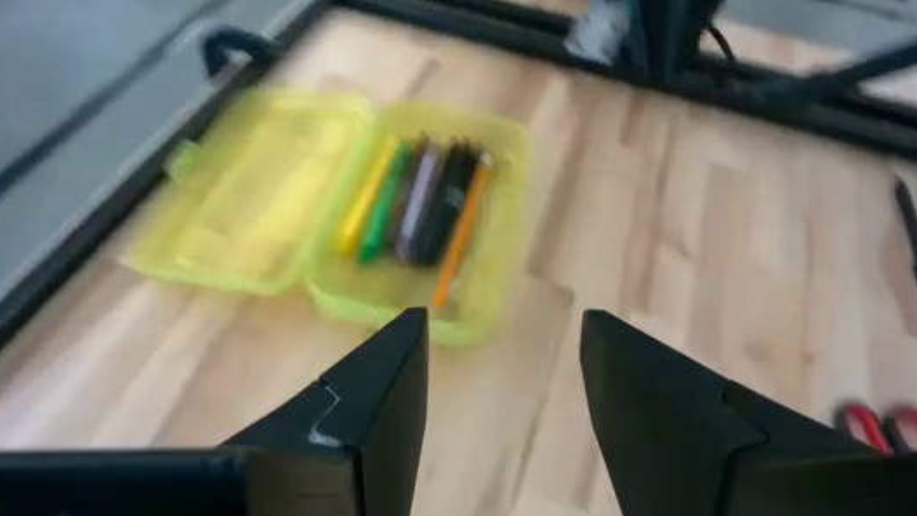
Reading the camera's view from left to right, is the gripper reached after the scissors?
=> no
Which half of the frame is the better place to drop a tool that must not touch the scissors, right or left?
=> left
